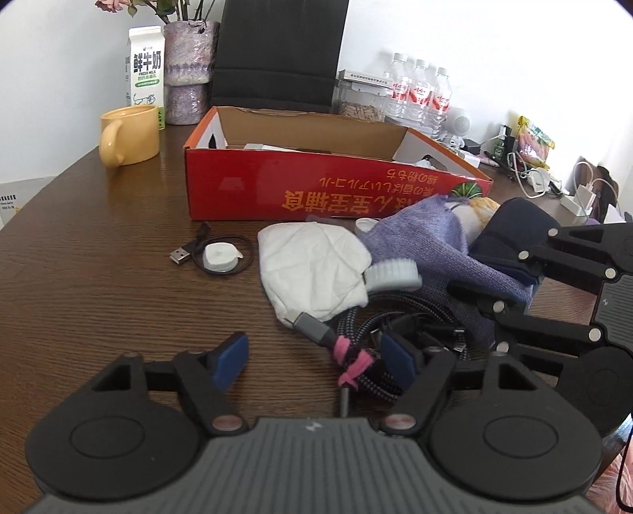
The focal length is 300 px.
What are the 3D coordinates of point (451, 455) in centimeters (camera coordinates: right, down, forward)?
(2.7, 3.8, 4.5)

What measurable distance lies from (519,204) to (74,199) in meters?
0.488

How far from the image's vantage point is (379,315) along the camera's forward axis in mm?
189

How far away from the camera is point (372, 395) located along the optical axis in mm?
150

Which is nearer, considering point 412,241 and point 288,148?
point 412,241

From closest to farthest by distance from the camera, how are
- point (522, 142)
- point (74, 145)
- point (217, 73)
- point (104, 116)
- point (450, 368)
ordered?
point (450, 368) → point (104, 116) → point (217, 73) → point (74, 145) → point (522, 142)

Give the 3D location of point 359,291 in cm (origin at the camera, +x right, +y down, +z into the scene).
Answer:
(2.9, 1.7, 18.6)

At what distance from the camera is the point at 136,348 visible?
149 millimetres

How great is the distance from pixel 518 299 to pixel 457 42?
2.564 ft

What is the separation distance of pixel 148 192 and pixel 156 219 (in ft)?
0.231

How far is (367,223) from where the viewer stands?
0.918 feet

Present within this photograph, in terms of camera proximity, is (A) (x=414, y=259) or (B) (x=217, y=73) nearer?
(A) (x=414, y=259)

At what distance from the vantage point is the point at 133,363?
8.1 cm

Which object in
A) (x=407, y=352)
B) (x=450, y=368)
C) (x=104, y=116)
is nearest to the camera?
(x=450, y=368)

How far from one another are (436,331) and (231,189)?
198 millimetres

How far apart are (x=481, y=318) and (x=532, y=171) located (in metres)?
0.703

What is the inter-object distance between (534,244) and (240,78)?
58.6 centimetres

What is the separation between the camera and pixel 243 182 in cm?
24.1

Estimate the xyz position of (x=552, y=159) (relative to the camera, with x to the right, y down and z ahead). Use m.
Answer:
(0.874, -0.387, 0.771)

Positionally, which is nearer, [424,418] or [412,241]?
[424,418]

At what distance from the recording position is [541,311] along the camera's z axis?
233mm

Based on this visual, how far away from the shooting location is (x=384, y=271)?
194 mm

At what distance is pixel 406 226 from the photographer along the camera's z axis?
8.31 inches
